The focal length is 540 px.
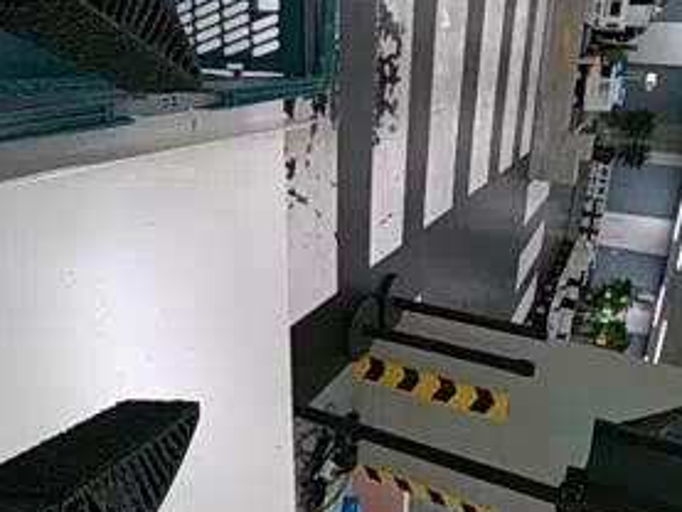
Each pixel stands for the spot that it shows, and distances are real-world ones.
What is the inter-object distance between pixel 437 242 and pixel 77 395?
3.289 metres

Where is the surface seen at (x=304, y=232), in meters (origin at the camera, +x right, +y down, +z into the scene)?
(-0.138, -0.093, 2.135)

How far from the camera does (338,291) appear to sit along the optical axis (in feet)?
8.162

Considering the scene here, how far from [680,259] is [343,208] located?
11351mm

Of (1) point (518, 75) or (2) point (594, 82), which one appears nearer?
(1) point (518, 75)

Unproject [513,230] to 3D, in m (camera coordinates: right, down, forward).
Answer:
(2.014, -0.302, 6.043)

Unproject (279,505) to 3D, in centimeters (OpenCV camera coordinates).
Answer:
(-8.6, 35.8, 78.4)

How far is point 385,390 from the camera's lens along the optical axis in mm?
2766

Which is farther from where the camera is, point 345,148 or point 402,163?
point 402,163

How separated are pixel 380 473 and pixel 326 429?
54.5 centimetres

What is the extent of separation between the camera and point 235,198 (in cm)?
57.5

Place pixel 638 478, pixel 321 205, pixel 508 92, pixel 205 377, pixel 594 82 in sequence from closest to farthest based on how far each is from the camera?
pixel 205 377 → pixel 638 478 → pixel 321 205 → pixel 508 92 → pixel 594 82

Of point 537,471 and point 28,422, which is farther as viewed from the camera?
point 537,471

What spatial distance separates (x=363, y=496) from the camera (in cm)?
319.1

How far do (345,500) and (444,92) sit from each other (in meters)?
2.417

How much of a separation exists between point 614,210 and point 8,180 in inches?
604.69

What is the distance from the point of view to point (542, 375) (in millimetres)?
2659

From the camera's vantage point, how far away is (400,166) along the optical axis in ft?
9.285

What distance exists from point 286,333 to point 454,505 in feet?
7.911

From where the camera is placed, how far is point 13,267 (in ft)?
1.282

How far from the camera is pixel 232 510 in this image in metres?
0.682

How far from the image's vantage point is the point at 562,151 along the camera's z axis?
6.365 metres

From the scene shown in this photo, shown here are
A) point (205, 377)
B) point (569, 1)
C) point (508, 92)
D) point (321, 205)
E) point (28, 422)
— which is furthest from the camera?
point (569, 1)
